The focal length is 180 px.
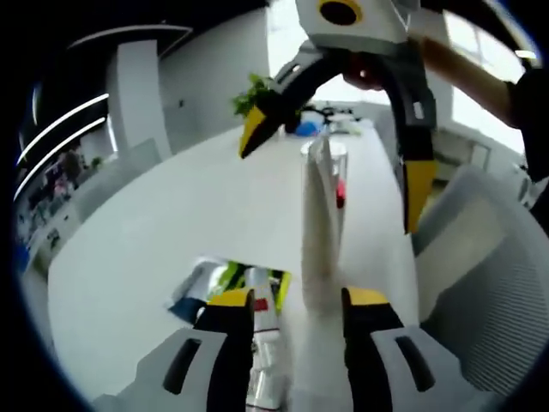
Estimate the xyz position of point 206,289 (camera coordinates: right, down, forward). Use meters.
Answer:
(-0.118, 0.107, 0.213)

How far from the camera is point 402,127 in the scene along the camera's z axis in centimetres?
9.4

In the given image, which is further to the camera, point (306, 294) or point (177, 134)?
point (177, 134)

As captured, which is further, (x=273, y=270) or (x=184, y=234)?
(x=184, y=234)

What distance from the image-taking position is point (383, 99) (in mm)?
1671

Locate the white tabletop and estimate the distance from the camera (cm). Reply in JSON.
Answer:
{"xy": [171, 215], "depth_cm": 37.7}

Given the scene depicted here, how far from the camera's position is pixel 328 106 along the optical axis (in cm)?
143.5

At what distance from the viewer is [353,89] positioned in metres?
1.704

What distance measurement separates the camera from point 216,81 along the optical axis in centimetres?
192.5

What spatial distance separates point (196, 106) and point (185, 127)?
1.398 feet

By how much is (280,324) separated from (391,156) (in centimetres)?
222.5

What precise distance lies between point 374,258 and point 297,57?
0.266m

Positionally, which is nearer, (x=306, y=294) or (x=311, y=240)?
(x=311, y=240)

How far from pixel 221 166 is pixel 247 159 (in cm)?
10.0

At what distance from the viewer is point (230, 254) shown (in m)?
0.269

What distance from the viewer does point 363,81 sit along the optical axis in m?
0.118

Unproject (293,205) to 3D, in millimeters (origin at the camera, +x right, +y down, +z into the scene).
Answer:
(3, -11, 369)

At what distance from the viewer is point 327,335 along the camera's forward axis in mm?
162
